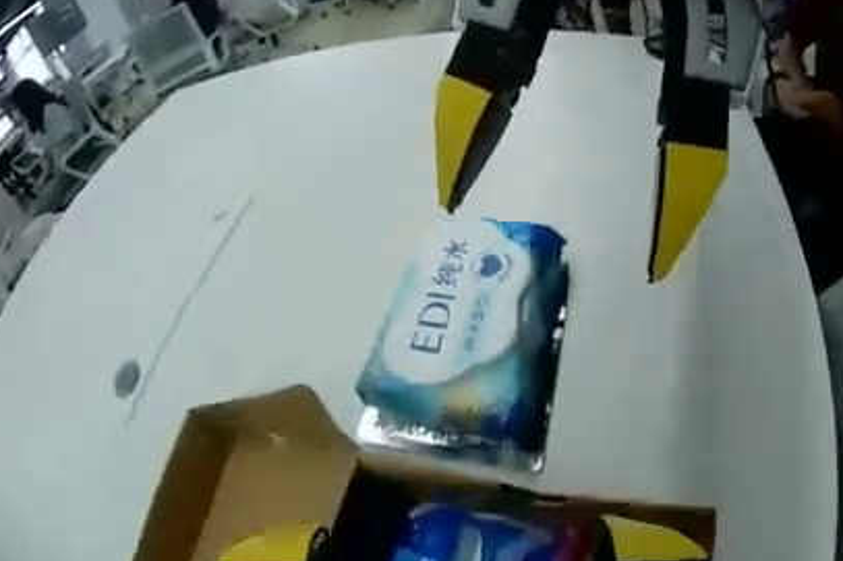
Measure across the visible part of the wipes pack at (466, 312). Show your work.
True size ≈ 14.3 cm
Edges: (445, 448), (482, 219)
Size in pixels = √((482 − 445)² + (448 − 219)²) = 232 px
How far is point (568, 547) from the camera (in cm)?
19.6
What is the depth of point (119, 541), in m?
0.260
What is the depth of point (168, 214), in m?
0.480
